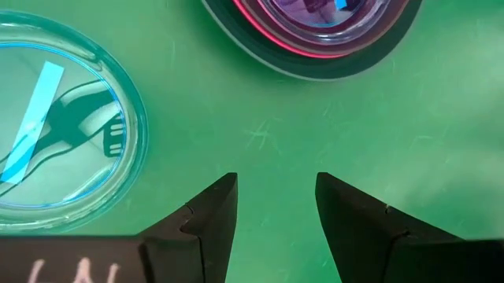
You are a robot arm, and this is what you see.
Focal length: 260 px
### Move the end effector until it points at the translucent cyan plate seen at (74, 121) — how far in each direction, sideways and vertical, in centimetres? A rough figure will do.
15 to the left, 1 up

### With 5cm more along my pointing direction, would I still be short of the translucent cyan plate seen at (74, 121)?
Yes.

